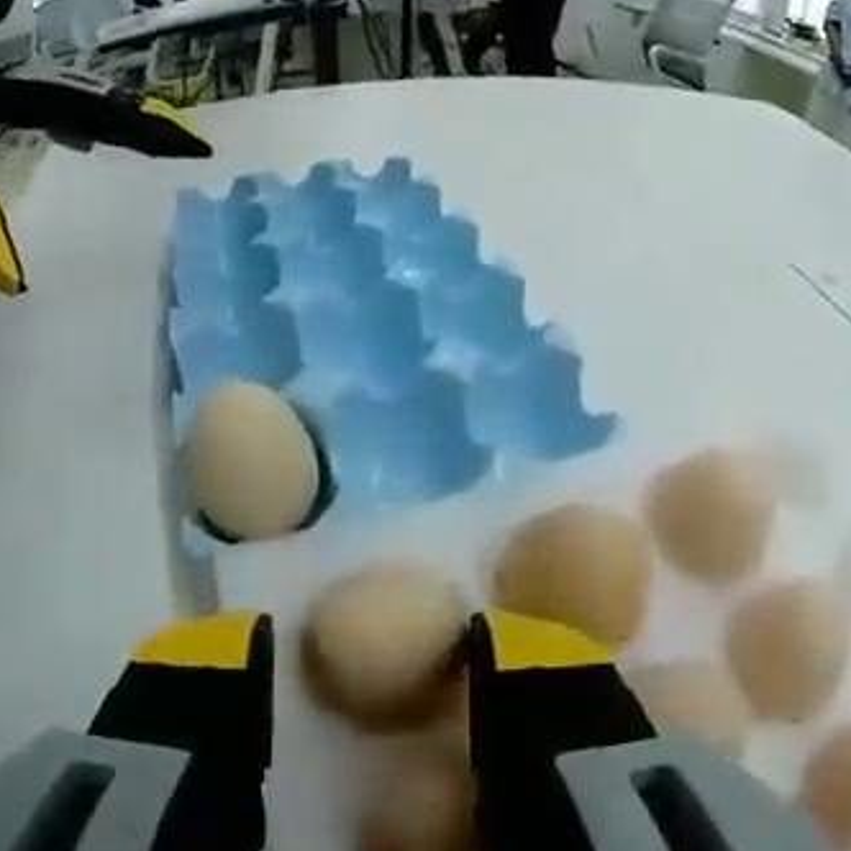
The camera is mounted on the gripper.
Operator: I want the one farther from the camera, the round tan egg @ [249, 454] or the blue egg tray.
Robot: The blue egg tray.
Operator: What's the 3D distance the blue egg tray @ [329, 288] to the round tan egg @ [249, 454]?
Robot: 4.0 in.
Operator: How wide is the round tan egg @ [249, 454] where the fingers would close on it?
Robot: 1.5 in.
